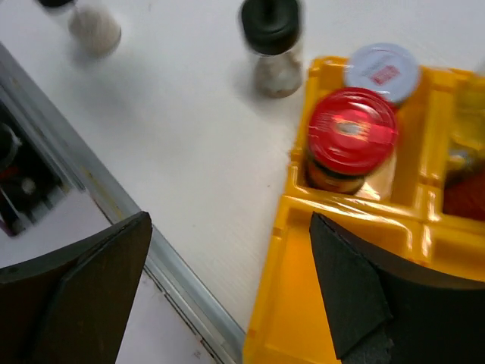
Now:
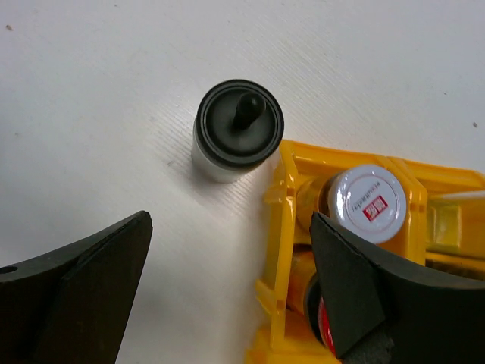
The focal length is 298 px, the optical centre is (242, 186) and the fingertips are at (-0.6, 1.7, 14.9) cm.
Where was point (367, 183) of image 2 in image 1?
[375, 57]
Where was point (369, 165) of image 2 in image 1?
[379, 43]
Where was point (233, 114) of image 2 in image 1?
[262, 8]
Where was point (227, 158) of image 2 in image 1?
[265, 37]
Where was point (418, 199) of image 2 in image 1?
[444, 81]
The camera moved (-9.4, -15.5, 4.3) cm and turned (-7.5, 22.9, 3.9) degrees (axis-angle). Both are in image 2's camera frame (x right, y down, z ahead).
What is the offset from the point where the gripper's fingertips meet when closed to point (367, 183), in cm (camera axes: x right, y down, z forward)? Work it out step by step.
In image 1: (375, 57)
Lens distortion: small
Without the rotation = (375, 57) rotated by (7.5, -22.9, -3.9) degrees = (242, 16)
Disparity in y = 16 - 183 = -167 px
Pixels from centre = 16 - 186 = -170 px
Depth = (focal length * move down - pixels from centre * move ahead) / disparity = (298 * (-15.5) - (-170) * 4.3) / (-167) = (-4619 - (-731)) / (-167) = -3888 / (-167) = 23.3 cm
Right of the camera = (x - centre x) * depth / focal length = (367 - 242) * 23.3 / 298 = 9.8 cm
Down from the camera = (y - centre y) * depth / focal length = (183 - 186) * 23.3 / 298 = -0.2 cm
From the fingertips = (right, down, depth) - fingertips = (9.8, -0.2, 23.3) - (-0.6, 1.7, 14.9) = (10.4, -1.9, 8.4) cm
Would the fingertips close on that exact spot? no
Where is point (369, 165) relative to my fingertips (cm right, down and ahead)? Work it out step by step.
In image 1: (379, 43)
Lens distortion: small
Without the rotation = (379, 43) rotated by (7.5, -22.9, -3.9) degrees = (245, 2)
Disparity in y = 2 - 165 = -163 px
Pixels from centre = 2 - 186 = -184 px
Depth = (focal length * move down - pixels from centre * move ahead) / disparity = (298 * (-15.5) - (-184) * 4.3) / (-163) = (-4619 - (-791.2)) / (-163) = -3827.8 / (-163) = 23.5 cm
Right of the camera = (x - centre x) * depth / focal length = (369 - 242) * 23.5 / 298 = 10.0 cm
Down from the camera = (y - centre y) * depth / focal length = (165 - 186) * 23.5 / 298 = -1.7 cm
From the fingertips = (right, down, depth) - fingertips = (10.0, -1.7, 23.5) - (-0.6, 1.7, 14.9) = (10.6, -3.4, 8.6) cm
Would the fingertips close on that exact spot? no
